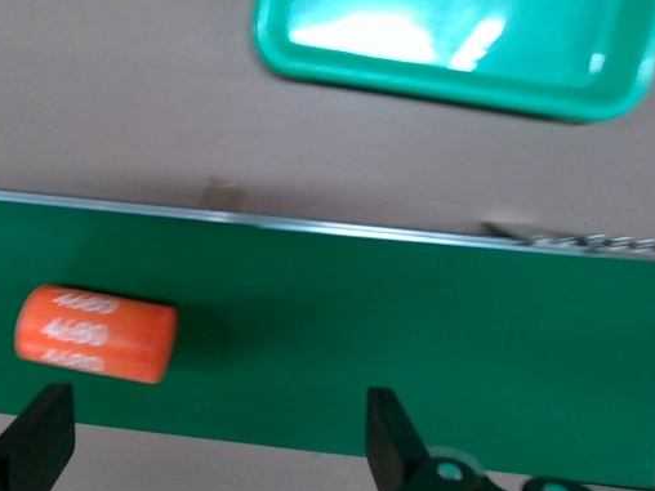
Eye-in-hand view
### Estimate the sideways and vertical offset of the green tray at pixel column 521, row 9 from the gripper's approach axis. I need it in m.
To center the green tray at pixel column 521, row 9 on the tool axis, the gripper moves 0.187m to the right and 0.178m up.

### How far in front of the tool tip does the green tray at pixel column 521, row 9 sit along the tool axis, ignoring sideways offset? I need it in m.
Counting only the direction the gripper points, the green tray at pixel column 521, row 9 is ahead of the jaw tips by 0.182m.

